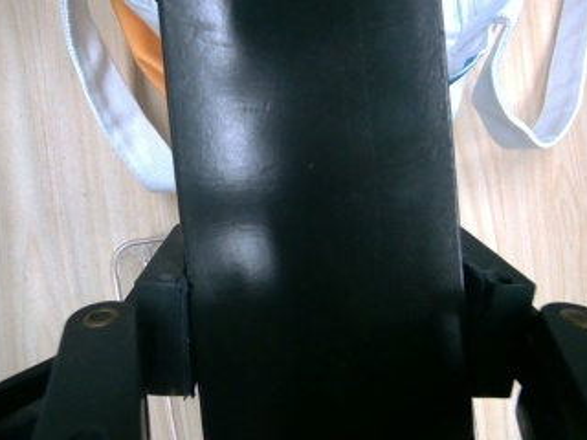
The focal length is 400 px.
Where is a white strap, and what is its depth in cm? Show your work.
Pixel: (140, 145)
Endpoints: (92, 109), (127, 89)
Size in the image = √((127 − 92)² + (109 − 89)²) = 40 px
True size ≈ 2.1 cm
Depth = focal length × true size / size in the image = 400 × 2.1 / 40 = 21.0 cm
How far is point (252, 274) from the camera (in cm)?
7.3
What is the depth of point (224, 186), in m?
0.073
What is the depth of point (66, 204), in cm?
23.0
